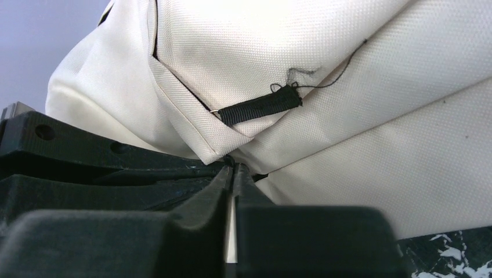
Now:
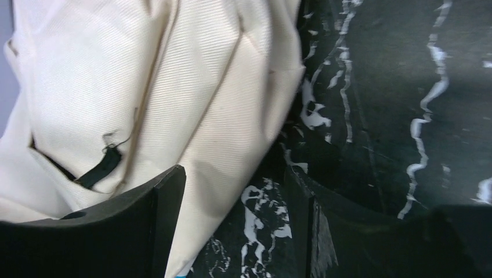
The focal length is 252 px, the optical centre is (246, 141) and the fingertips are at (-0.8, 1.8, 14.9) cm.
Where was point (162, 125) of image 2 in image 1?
[374, 79]
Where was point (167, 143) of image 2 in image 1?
[361, 107]
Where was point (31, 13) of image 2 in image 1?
out of view
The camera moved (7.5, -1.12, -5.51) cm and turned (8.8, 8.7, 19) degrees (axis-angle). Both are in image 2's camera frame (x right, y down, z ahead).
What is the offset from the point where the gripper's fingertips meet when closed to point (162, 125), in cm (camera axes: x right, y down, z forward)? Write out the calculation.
Same point in image 1: (374, 79)
Lens distortion: small
With the camera's turn undone = (374, 79) rotated by (-8.8, -8.7, -19) degrees = (308, 92)
Parallax in x = 308 − 162 = 146 px
Pixels from centre = 308 − 246 = 62 px
Depth = (focal length × move right − pixels from centre × move ahead) / parallax = (252 × 7.5 − 62 × (-5.51)) / 146 = (1890 − (-341.62)) / 146 = 2231.62 / 146 = 15.3 cm
Right of the camera = (x − centre x) × depth / focal length = (162 − 246) × 15.3 / 252 = -5.1 cm
Down from the camera = (y − centre y) × depth / focal length = (125 − 141) × 15.3 / 252 = -1.0 cm
Offset = (right, down, depth) − fingertips = (-5.1, -1.0, 15.3) − (-0.8, 1.8, 14.9) = (-4.3, -2.8, 0.4) cm
Is that point where the fingertips would close? no
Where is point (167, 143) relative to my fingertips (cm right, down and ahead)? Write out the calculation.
Same point in image 1: (361, 107)
Lens distortion: small
With the camera's turn undone = (361, 107) rotated by (-8.8, -8.7, -19) degrees = (307, 119)
Parallax in x = 307 − 167 = 140 px
Pixels from centre = 307 − 246 = 61 px
Depth = (focal length × move right − pixels from centre × move ahead) / parallax = (252 × 7.5 − 61 × (-5.51)) / 140 = (1890 − (-336.11)) / 140 = 2226.11 / 140 = 15.9 cm
Right of the camera = (x − centre x) × depth / focal length = (167 − 246) × 15.9 / 252 = -5.0 cm
Down from the camera = (y − centre y) × depth / focal length = (143 − 141) × 15.9 / 252 = 0.1 cm
Offset = (right, down, depth) − fingertips = (-5.0, 0.1, 15.9) − (-0.8, 1.8, 14.9) = (-4.2, -1.7, 1.0) cm
Is that point where the fingertips would close? no
